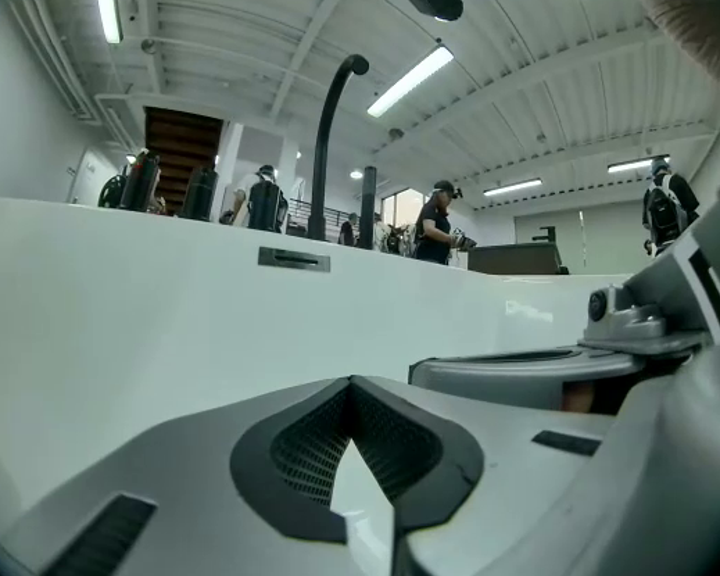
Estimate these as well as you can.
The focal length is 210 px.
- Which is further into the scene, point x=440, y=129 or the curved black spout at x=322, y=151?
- That's point x=440, y=129.
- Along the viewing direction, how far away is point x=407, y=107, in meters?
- I'd estimate 2.097 m.
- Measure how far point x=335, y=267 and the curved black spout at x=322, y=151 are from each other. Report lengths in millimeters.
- approx 223 mm
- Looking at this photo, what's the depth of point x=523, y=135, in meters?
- Roughly 2.135 m.
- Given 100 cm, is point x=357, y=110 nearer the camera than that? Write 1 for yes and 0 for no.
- 0
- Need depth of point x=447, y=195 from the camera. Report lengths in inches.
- Roughly 67.5 in.
